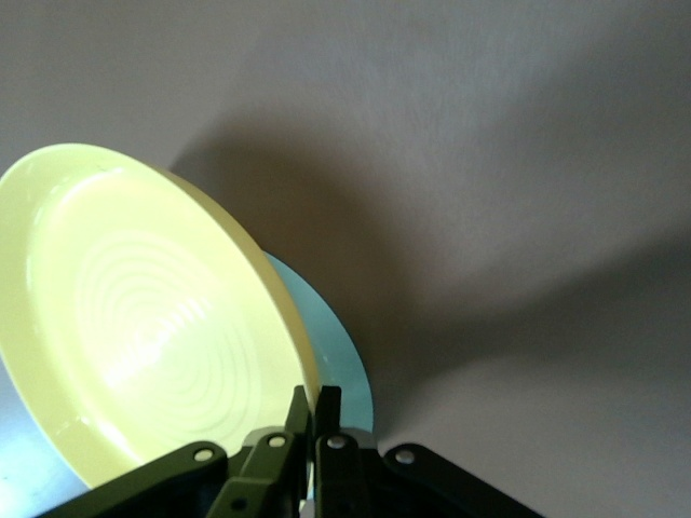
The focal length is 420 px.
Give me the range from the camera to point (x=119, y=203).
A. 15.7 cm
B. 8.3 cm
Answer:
A.
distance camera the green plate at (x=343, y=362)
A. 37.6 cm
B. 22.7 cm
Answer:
B.
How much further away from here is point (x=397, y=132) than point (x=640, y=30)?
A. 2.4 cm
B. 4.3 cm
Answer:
B.
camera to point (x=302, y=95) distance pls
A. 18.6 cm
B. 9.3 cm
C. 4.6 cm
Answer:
A.
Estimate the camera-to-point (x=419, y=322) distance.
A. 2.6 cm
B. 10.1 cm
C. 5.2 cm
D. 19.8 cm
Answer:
D.
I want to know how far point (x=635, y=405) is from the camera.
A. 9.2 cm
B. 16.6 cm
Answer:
B.
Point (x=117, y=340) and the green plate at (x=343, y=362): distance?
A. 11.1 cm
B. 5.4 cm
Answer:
A.
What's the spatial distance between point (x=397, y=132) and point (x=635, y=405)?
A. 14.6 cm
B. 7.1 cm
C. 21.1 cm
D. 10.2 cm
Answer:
A.
